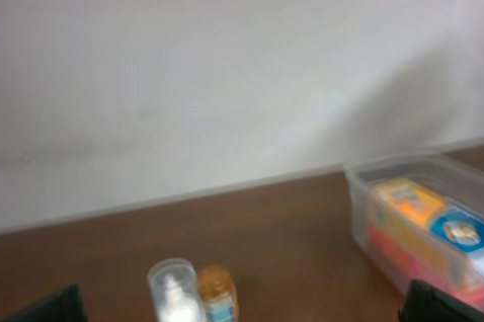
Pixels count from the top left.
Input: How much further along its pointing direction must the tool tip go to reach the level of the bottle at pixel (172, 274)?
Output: Around 9 centimetres
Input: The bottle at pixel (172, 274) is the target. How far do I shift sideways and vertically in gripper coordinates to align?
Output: Left: 5 centimetres and down: 7 centimetres
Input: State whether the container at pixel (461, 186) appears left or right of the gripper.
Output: Right
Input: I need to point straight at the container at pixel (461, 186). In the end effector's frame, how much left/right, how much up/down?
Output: Right: 27 centimetres and down: 11 centimetres
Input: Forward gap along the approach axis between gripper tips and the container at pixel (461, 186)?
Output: Around 30 centimetres
